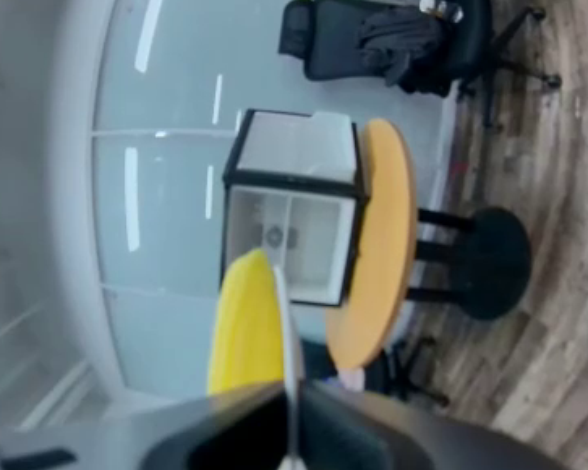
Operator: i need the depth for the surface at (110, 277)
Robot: Maybe 1.501 metres.
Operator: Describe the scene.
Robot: The view is turned sideways and shows an office-like room with a glass wall and a wood-look floor. A white box with black edges sits on a round wooden table with a black base, and a dark garment lies on a black wheeled chair. A yellow object is in front of the camera by the gripper.
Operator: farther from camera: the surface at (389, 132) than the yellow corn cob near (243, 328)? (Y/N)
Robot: Y
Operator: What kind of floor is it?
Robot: It is a wood-look plank floor in brown and grey tones.
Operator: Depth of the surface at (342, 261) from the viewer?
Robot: Close to 0.831 metres.
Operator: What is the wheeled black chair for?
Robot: It is for sitting on, typically at a desk or table.
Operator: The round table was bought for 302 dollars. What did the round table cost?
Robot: The round table cost 302 dollars.
